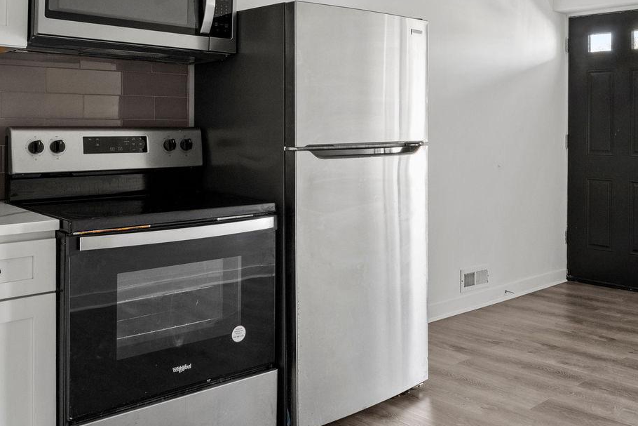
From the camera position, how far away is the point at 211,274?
2661mm

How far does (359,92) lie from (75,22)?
1058 mm

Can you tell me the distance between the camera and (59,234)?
2422 millimetres

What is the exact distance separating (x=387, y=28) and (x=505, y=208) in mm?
2201

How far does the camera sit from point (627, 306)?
4521mm

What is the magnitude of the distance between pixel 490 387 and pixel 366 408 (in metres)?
0.59

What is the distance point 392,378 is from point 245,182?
1.05 m

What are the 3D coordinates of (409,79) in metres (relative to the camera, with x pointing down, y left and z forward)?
(-0.59, -0.40, 3.11)

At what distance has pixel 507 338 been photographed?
3964 mm

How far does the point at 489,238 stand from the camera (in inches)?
185

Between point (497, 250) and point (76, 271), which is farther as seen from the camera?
point (497, 250)

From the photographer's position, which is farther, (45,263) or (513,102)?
(513,102)

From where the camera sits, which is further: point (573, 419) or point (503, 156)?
point (503, 156)

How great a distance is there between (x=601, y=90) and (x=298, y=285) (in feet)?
10.7

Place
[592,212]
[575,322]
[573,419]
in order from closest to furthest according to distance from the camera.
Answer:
[573,419]
[575,322]
[592,212]

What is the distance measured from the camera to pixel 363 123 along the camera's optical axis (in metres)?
2.94

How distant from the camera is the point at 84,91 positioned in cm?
304

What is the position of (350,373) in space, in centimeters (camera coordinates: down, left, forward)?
(65, -14, 300)

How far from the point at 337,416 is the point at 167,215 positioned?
1099mm

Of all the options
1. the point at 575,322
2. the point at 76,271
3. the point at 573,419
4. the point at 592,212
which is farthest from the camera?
the point at 592,212

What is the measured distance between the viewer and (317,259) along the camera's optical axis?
2.85 metres

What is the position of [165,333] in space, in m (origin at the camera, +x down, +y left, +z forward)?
(0.39, 0.50, 2.57)

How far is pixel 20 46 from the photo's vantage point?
2556 mm
